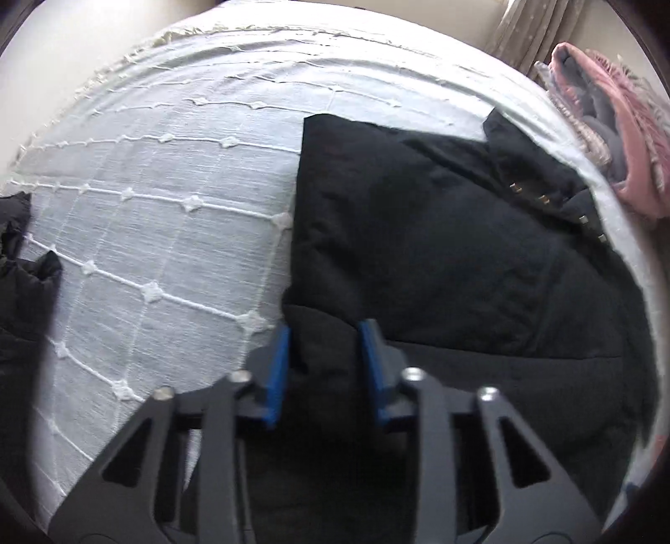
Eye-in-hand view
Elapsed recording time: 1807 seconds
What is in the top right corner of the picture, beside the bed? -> A pile of pink and grey fabric
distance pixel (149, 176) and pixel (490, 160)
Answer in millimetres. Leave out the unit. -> 311
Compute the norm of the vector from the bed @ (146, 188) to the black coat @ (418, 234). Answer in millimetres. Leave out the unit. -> 216
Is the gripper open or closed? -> Open
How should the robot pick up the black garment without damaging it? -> Pinch a fold of the fabric gently and lift slowly so that it doesn't snag or tear.
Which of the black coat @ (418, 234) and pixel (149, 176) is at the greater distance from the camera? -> pixel (149, 176)
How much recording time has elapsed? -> The elapsed recording time is 1807 seconds.
